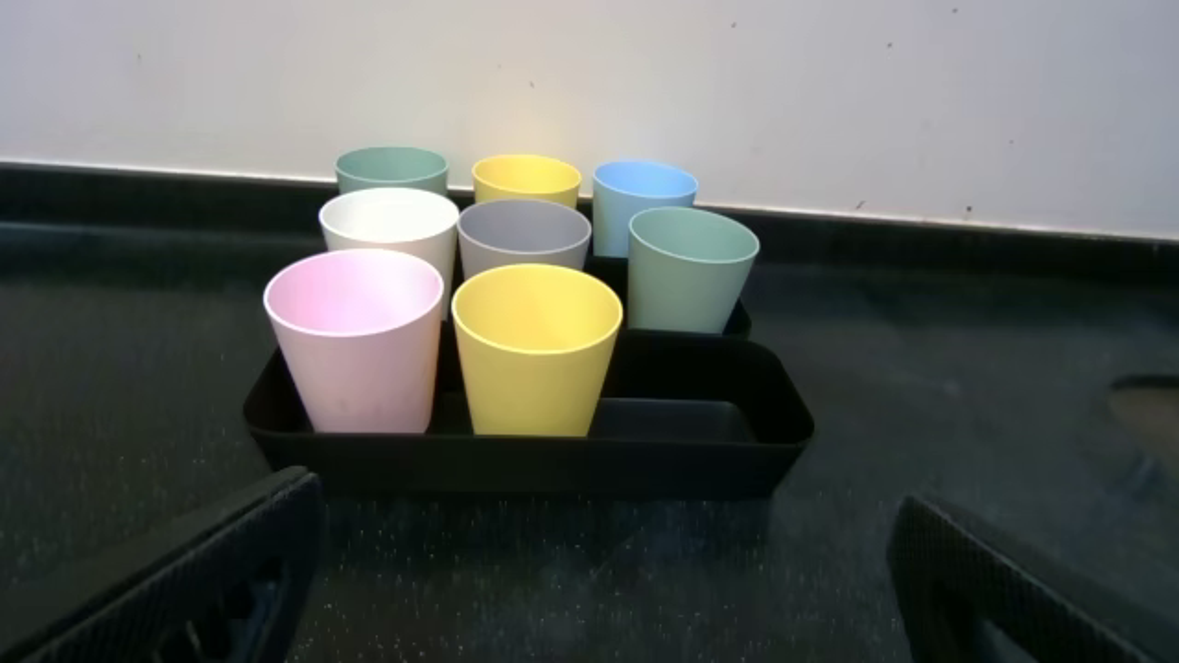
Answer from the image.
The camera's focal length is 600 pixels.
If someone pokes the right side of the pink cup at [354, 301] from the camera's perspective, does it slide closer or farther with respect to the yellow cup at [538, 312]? farther
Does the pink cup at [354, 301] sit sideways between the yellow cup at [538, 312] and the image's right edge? no
